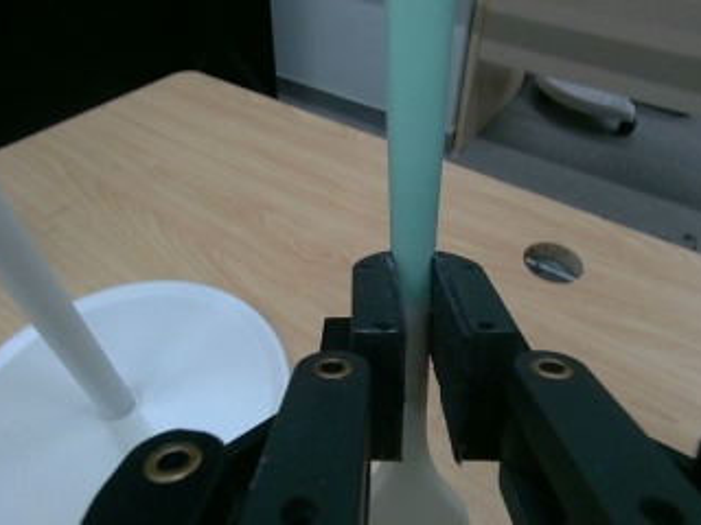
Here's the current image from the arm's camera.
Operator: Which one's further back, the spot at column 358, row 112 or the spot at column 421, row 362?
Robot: The spot at column 358, row 112
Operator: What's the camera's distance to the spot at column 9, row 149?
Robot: 53 cm
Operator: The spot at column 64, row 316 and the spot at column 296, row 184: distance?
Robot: 28 cm
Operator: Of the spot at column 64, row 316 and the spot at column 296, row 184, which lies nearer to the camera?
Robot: The spot at column 64, row 316
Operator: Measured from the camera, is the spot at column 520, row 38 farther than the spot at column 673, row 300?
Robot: Yes
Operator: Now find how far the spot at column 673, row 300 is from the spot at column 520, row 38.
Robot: 114 cm
